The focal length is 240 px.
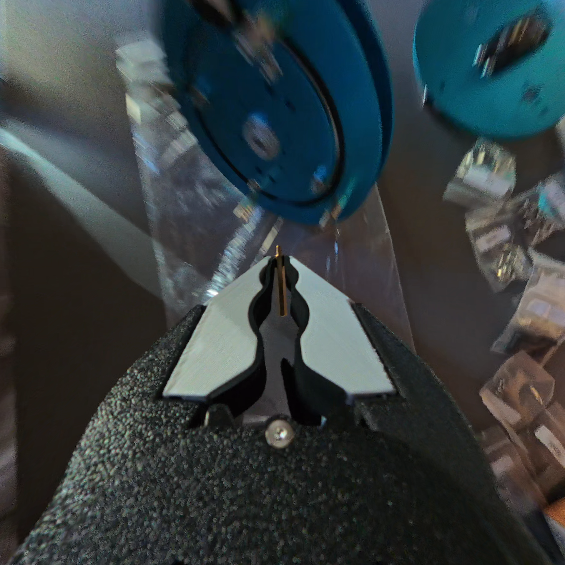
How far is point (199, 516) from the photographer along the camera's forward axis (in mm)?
41

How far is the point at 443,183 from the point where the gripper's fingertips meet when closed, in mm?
150

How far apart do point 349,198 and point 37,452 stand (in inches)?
10.36

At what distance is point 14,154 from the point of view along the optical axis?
18.1 cm

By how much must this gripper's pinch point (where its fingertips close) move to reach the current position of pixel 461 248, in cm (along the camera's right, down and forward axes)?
(14.2, -1.2, 3.4)

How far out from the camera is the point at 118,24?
0.190 meters

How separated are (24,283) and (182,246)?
11.7 centimetres

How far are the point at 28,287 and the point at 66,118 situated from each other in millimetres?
132

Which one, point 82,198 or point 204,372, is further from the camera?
point 82,198

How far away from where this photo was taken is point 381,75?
0.258 ft

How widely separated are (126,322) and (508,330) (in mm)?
284

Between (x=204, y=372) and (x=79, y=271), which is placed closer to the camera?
(x=204, y=372)

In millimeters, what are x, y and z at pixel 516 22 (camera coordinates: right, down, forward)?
(155, -172, 157)

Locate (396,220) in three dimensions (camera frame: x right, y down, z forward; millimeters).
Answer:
(90, -49, 187)

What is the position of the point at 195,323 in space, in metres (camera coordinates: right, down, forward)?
(-0.031, 0.015, 0.086)

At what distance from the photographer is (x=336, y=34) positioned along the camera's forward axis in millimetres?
72

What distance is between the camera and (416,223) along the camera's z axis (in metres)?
0.187

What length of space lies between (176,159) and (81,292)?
12.2cm

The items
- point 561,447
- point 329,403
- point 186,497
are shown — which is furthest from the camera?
point 561,447

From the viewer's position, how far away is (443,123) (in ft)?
0.636

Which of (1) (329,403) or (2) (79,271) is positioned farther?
(2) (79,271)

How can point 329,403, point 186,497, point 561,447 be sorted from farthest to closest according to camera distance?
1. point 561,447
2. point 329,403
3. point 186,497

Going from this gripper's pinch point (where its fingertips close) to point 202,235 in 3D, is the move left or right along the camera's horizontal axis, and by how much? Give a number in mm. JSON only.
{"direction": "left", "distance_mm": 60}

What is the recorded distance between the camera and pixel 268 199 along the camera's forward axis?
15.9 centimetres

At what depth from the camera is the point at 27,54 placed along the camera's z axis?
186 mm

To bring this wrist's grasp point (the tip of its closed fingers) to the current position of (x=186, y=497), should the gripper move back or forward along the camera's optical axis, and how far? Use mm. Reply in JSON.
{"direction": "back", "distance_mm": 110}

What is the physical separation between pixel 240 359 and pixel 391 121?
10.2 centimetres
